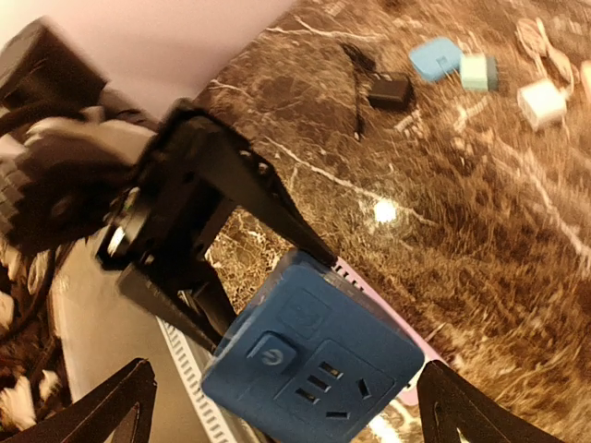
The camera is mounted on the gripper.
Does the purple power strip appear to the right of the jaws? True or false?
true
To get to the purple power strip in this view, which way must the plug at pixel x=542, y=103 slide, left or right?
left
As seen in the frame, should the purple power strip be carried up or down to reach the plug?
up
